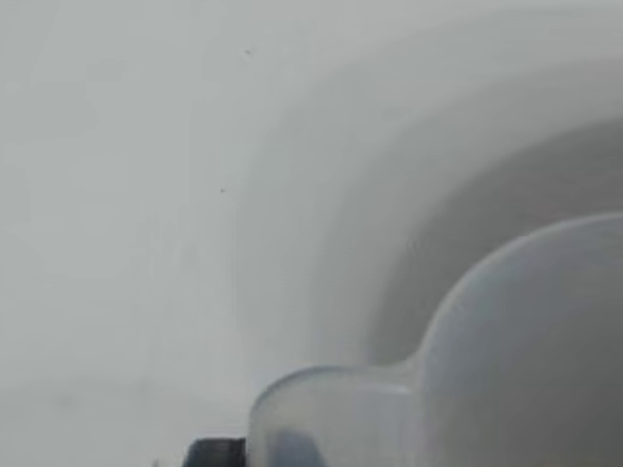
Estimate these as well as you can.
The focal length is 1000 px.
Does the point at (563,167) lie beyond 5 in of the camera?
Yep
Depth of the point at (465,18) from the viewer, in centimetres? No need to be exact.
Roughly 31 cm
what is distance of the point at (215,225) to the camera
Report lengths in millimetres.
Roughly 245 mm
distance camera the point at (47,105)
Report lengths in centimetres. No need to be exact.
Roughly 27 cm
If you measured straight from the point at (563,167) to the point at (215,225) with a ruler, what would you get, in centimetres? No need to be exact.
Roughly 9 cm
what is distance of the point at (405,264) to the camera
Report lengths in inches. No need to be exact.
Roughly 10 in
